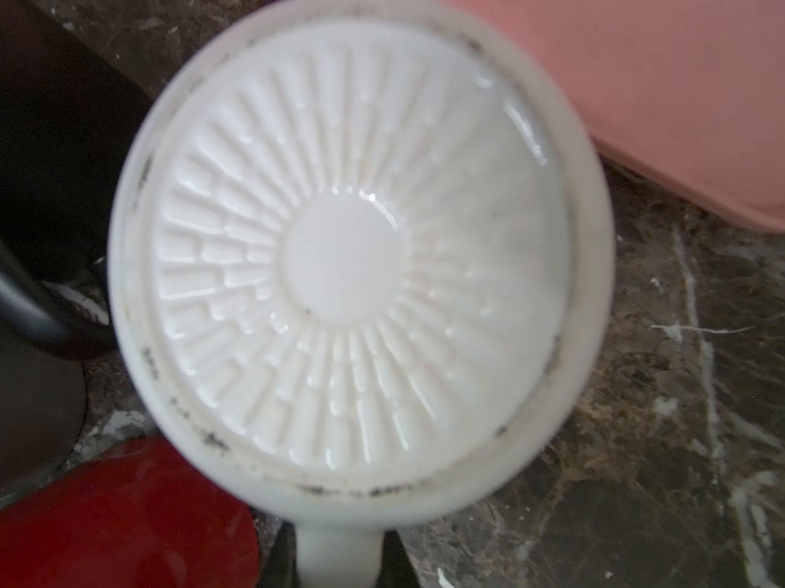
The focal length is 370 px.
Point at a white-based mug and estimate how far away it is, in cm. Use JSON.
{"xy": [362, 241], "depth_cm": 6.6}
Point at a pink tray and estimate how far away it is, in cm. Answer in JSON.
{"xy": [715, 91], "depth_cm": 13.0}
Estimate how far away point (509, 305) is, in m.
0.06
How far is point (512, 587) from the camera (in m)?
0.14
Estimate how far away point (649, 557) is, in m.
0.14
